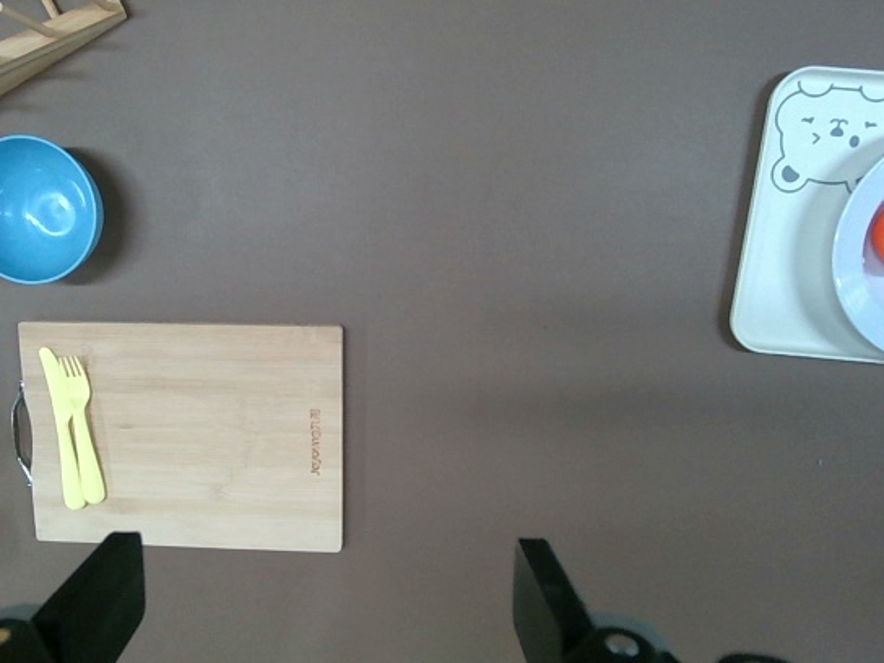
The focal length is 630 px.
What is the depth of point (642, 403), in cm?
63.3
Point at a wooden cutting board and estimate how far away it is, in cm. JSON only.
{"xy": [218, 418], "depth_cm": 64.0}
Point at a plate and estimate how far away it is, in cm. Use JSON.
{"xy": [857, 264], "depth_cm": 59.9}
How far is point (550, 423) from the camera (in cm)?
64.0
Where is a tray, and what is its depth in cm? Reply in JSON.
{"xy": [824, 121], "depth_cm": 58.1}
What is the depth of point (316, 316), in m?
0.632
